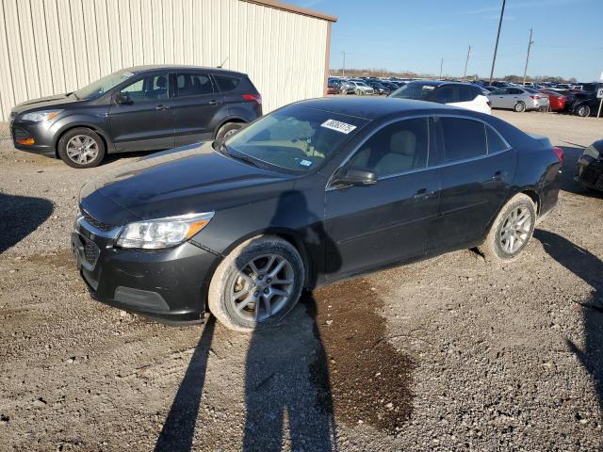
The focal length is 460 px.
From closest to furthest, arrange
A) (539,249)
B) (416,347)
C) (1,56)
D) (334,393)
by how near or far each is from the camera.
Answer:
(334,393), (416,347), (539,249), (1,56)

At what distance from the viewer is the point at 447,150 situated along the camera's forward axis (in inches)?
157

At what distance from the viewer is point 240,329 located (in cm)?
324

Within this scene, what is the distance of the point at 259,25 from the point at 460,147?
1204 cm

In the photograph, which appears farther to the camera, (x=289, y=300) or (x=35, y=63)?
(x=35, y=63)

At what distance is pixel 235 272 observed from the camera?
3061 mm

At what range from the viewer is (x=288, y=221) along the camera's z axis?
319 cm

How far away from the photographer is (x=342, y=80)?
37250mm

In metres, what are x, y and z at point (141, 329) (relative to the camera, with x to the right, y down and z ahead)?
(-1.14, 0.74, 3.30)

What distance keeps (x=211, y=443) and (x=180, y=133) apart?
692 cm

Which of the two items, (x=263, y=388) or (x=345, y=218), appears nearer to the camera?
(x=263, y=388)

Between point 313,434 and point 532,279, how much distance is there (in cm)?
300

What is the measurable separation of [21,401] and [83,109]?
613 centimetres

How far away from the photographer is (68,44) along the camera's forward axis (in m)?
11.5

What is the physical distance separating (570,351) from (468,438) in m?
1.34

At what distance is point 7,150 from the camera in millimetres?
8922

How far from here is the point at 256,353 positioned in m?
3.09

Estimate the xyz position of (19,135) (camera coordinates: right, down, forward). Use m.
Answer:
(-4.57, -1.47, 7.45)

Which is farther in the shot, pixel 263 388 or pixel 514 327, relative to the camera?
pixel 514 327

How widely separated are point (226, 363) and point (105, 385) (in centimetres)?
73

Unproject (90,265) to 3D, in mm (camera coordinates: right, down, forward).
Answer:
(-1403, 261, 3068)

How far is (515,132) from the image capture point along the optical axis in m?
4.62

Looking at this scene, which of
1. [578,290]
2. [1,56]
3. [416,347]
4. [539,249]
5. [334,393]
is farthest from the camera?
[1,56]
